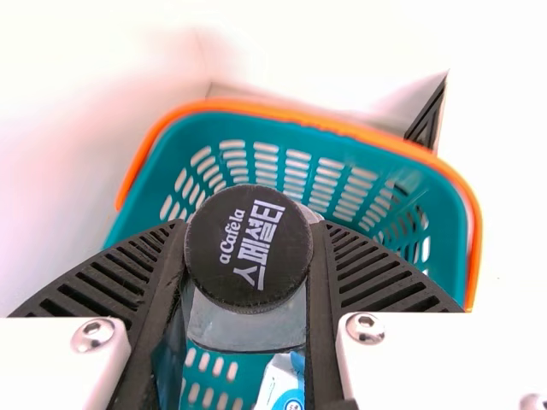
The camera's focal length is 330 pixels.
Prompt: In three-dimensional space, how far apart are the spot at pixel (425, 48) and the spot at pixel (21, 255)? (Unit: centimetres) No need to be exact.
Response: Approx. 44 centimetres

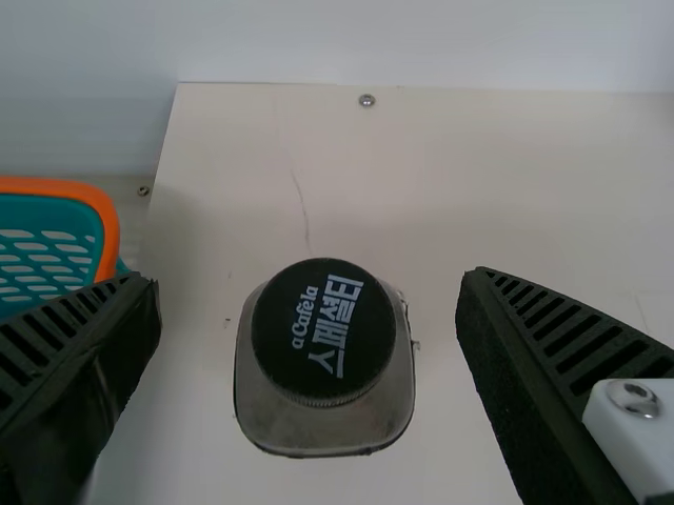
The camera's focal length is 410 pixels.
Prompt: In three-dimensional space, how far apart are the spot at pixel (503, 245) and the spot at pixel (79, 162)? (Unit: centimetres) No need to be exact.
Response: Approx. 46 centimetres

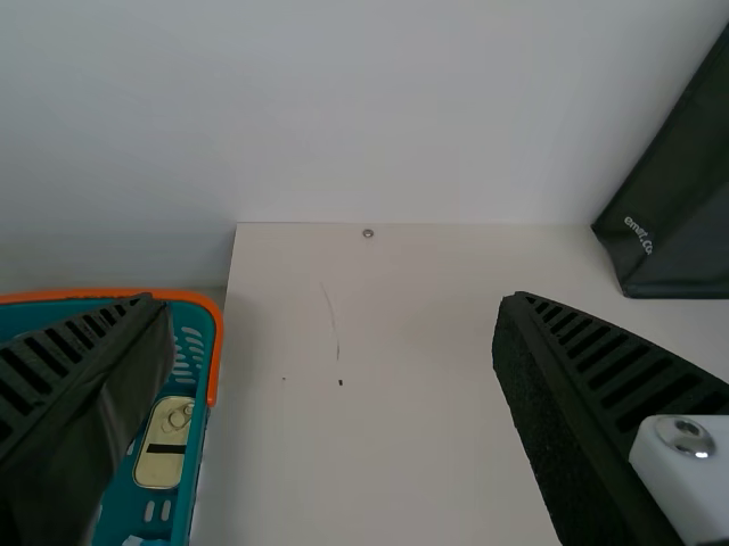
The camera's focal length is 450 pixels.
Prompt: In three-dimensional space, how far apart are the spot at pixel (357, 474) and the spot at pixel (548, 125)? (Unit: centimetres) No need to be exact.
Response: Approx. 42 centimetres

